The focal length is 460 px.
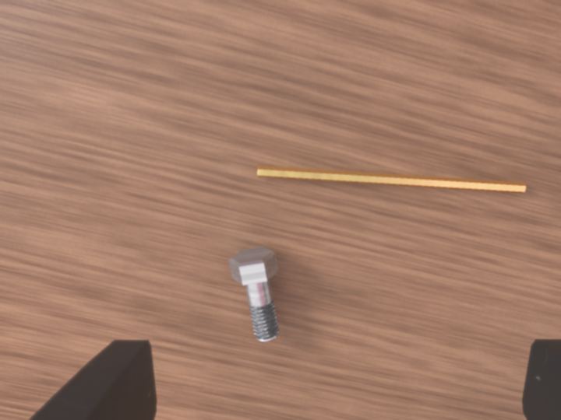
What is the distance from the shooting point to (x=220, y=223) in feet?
0.465

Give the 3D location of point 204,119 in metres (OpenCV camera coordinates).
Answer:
(-0.022, -0.026, 0.133)

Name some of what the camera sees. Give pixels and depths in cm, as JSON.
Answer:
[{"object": "bolt", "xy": [258, 288], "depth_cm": 13.7}]

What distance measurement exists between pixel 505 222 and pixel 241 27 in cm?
9.9

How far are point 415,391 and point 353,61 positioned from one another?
11.3 centimetres

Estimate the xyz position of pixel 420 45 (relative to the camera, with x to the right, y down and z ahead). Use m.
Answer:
(0.039, -0.046, 0.129)

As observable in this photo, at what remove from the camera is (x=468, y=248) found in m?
0.146

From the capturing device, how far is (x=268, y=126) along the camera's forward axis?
134 millimetres

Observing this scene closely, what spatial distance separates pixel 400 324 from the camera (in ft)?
0.501

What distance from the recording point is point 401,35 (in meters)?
0.128

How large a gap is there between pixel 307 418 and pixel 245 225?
74 millimetres

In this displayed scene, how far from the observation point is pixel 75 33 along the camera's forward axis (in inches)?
4.96

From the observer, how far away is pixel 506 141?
0.137 meters

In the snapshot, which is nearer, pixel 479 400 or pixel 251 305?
pixel 251 305

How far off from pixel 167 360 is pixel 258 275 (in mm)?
49

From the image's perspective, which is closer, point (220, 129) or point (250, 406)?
point (220, 129)

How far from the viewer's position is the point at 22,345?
0.151 meters
